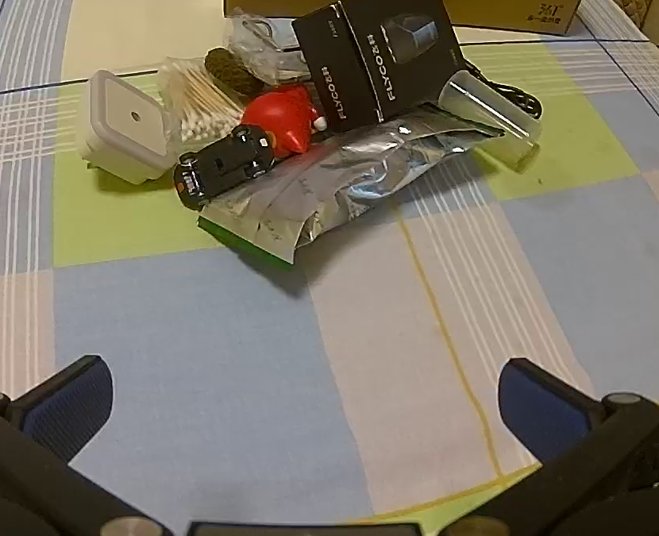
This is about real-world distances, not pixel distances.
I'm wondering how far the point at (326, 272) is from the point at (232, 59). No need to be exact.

about 173 mm

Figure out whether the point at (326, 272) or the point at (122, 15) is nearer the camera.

the point at (326, 272)

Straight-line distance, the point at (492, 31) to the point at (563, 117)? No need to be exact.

about 120 mm

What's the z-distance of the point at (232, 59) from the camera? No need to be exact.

about 400 mm

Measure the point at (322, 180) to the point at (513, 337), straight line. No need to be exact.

about 145 mm

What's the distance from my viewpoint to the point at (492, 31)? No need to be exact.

about 511 mm

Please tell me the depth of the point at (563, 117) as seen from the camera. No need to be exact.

about 455 mm

